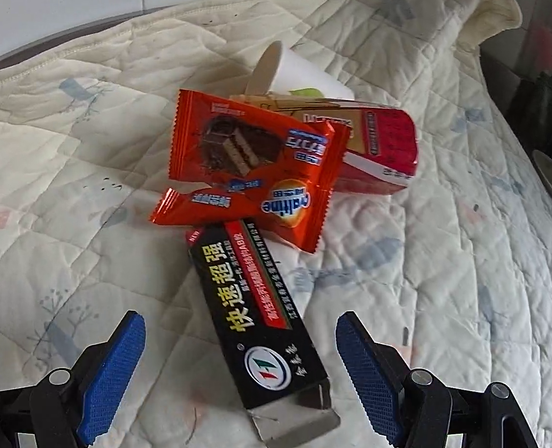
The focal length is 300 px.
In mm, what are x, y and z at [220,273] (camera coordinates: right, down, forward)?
(-29, 27, 158)

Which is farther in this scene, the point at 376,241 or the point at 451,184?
the point at 451,184

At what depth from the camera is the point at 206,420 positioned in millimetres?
125

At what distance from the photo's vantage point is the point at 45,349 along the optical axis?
0.416 feet

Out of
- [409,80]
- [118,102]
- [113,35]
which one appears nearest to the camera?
[113,35]

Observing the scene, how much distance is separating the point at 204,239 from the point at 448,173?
0.903 feet

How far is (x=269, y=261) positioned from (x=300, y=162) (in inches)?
2.42

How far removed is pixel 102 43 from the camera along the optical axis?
0.175 metres

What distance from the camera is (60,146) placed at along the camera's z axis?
0.210 meters

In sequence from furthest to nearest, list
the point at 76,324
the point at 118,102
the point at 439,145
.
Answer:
the point at 439,145
the point at 118,102
the point at 76,324

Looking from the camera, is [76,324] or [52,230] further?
[52,230]

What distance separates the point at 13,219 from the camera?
17.5 centimetres

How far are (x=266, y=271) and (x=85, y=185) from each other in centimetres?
16.3

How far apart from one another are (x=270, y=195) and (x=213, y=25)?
178mm

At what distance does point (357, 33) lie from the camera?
286mm

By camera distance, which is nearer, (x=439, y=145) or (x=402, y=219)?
(x=402, y=219)

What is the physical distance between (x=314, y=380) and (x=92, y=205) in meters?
0.192

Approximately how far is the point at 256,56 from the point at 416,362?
11.78 inches

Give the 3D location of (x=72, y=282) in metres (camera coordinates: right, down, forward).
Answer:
(-0.128, 0.037, 0.158)

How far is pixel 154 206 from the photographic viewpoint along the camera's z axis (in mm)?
206

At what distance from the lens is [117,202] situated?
203 millimetres

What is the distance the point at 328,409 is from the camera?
138mm

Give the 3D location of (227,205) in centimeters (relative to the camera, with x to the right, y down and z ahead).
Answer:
(-2.9, -1.1, 17.8)
